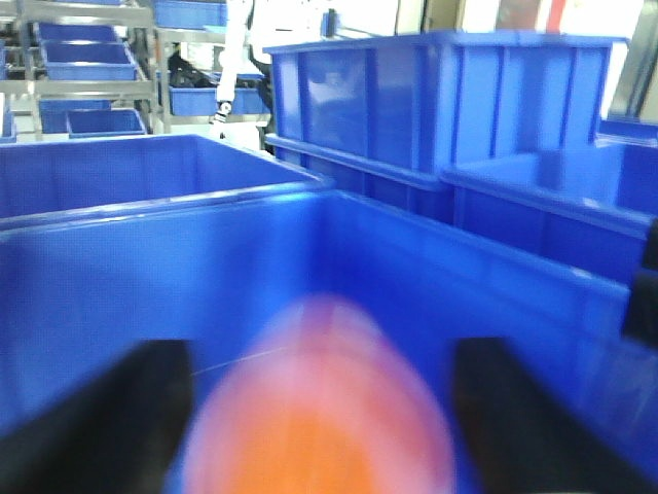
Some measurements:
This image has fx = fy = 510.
> How much further from the lens than the spot at pixel (198, 213) is the spot at pixel (509, 40)? Answer in a sentence.
The front-to-back separation from the spot at pixel (198, 213) back to the spot at pixel (509, 40) is 0.133 m.
> How much further from the lens than the spot at pixel (60, 406) is the spot at pixel (31, 172)? Answer in a sentence.
The front-to-back separation from the spot at pixel (60, 406) back to the spot at pixel (31, 172) is 0.670 m.
> How much further from the lens than the spot at pixel (478, 359) is the spot at pixel (398, 252)? Answer in a sentence.
The front-to-back separation from the spot at pixel (478, 359) back to the spot at pixel (398, 252) is 0.332 m.
> How distant is the spot at pixel (478, 359) from the spot at pixel (174, 347)? Answer in a sentence.
The spot at pixel (174, 347) and the spot at pixel (478, 359) are 0.063 m apart.
> The spot at pixel (174, 347) — depth? Answer in a sentence.
The z-distance from the camera to the spot at pixel (174, 347) is 0.110 m.
> Calculate the distance from the spot at pixel (509, 40) to the spot at pixel (60, 406). Answer in a sentence.
The spot at pixel (60, 406) lies at a distance from the spot at pixel (509, 40) of about 0.597 m.
